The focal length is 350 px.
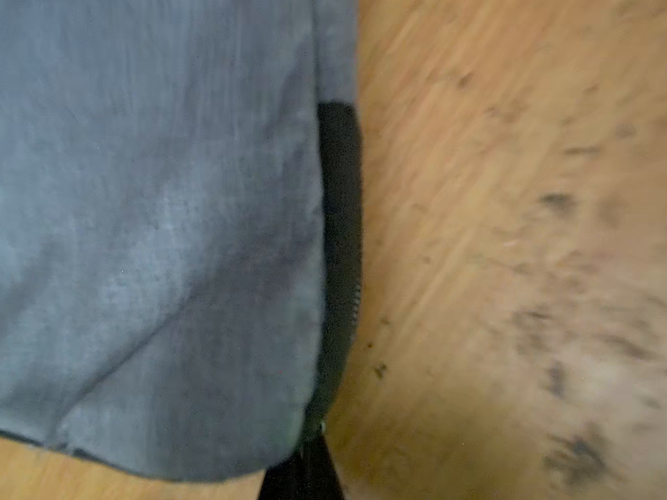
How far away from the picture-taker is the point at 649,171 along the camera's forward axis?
0.084 metres

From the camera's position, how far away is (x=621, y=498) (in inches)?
3.30

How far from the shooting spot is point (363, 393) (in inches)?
3.78

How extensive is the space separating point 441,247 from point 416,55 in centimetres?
4.7

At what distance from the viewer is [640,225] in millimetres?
84

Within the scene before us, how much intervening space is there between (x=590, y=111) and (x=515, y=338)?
0.050 m

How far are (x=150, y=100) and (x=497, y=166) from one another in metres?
0.090

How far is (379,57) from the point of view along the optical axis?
96mm

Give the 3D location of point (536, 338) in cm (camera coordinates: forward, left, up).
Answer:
(8.8, -4.6, -1.9)

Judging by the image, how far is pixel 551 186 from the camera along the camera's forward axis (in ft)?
0.288

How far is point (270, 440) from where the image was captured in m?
0.085

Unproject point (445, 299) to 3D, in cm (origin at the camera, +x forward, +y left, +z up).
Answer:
(9.2, -2.7, -1.2)

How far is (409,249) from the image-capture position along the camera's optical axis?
0.310 feet

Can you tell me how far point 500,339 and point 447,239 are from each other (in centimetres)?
2.5

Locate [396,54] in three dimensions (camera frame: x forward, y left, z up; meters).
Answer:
(0.096, -0.016, 0.049)

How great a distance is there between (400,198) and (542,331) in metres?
0.043

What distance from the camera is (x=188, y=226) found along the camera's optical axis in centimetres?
9.0

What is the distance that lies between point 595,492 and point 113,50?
152mm
